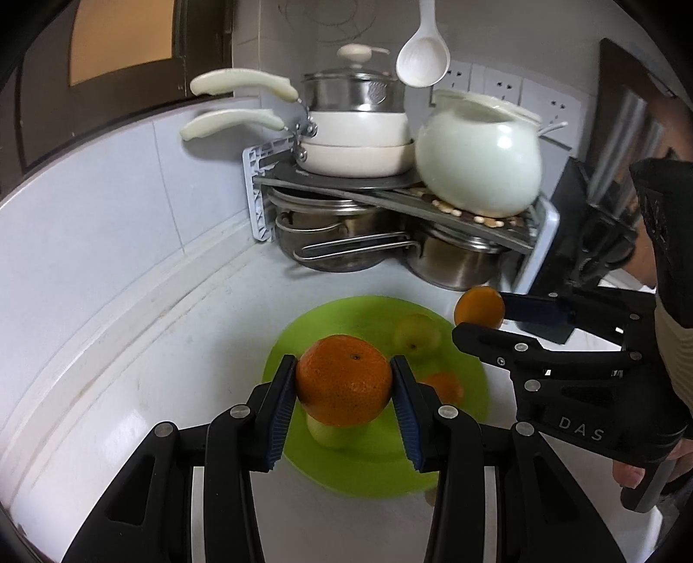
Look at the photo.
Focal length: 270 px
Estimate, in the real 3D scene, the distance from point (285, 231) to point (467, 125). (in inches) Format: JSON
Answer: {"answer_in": 10.6}
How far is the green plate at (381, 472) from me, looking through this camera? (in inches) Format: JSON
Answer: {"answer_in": 7.0}
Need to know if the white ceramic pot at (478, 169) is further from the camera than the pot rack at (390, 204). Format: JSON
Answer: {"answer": false}
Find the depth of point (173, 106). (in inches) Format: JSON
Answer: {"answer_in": 10.1}
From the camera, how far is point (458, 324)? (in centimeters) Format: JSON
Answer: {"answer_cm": 15.4}
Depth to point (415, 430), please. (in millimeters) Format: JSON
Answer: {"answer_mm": 71}
